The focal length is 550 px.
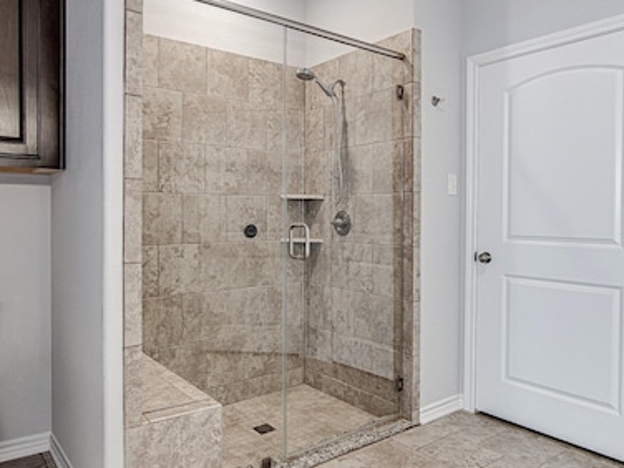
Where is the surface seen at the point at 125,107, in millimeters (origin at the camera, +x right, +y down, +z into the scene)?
(-651, -442, 1878)

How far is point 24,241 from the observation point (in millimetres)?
2491

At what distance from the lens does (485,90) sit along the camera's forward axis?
3.04m

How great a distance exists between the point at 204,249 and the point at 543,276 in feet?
5.63

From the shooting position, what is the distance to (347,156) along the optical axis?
3.05 metres

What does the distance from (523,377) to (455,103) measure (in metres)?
1.54

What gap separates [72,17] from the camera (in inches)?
85.8

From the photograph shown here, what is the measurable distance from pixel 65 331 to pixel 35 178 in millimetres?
741

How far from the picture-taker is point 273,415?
112 inches

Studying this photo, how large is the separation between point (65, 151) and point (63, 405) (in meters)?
1.10

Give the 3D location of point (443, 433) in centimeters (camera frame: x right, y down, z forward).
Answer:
(68, 103, 286)

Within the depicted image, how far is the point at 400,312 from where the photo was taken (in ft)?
9.91

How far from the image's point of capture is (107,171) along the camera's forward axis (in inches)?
72.5

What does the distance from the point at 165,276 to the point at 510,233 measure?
5.93 ft

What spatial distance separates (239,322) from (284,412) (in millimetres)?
524

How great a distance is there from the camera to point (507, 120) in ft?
9.65

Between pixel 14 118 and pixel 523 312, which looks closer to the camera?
pixel 14 118

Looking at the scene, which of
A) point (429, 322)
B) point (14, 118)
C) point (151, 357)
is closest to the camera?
point (14, 118)

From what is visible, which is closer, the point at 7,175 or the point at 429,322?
the point at 7,175

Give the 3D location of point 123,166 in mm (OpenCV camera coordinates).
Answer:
(-655, -233, 1874)

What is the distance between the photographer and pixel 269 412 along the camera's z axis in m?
2.85

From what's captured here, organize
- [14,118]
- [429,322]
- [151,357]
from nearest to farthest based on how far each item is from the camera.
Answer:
[14,118]
[151,357]
[429,322]
